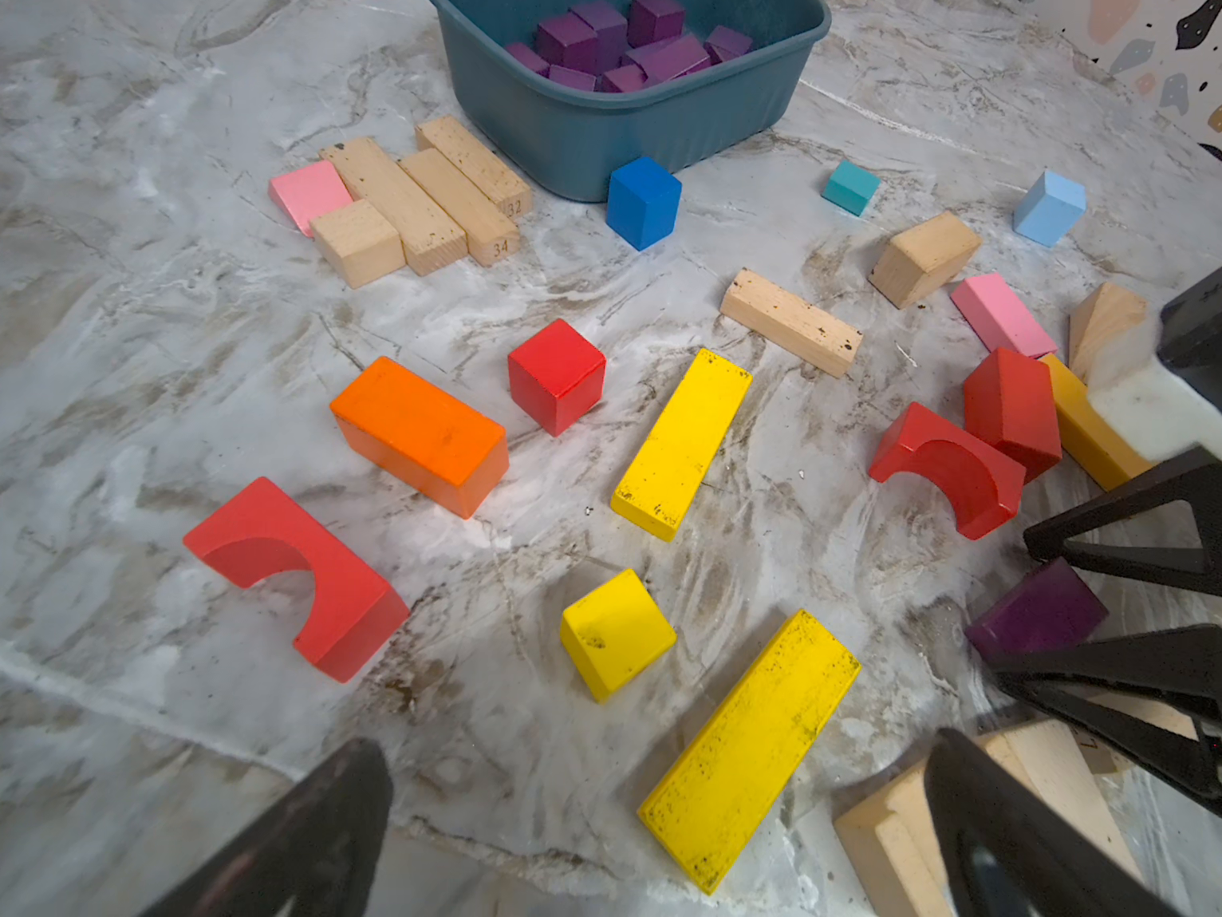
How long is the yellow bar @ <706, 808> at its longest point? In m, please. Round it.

0.09 metres

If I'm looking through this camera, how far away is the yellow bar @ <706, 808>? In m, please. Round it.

0.17 metres

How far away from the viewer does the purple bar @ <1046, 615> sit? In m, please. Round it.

0.22 metres

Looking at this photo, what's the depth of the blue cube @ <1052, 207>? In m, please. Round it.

0.37 metres

